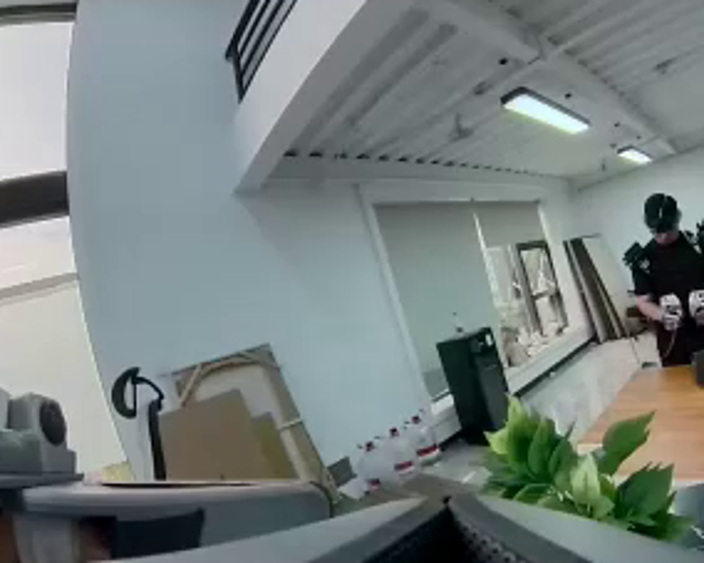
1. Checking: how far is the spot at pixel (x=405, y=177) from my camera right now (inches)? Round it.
149 inches
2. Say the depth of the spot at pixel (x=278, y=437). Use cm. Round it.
247 centimeters
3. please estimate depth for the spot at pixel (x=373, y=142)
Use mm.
3240 millimeters
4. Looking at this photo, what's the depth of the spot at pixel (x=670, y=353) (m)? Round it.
1.44 meters
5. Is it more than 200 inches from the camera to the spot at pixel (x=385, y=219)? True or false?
False
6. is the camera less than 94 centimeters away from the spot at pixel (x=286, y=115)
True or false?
False
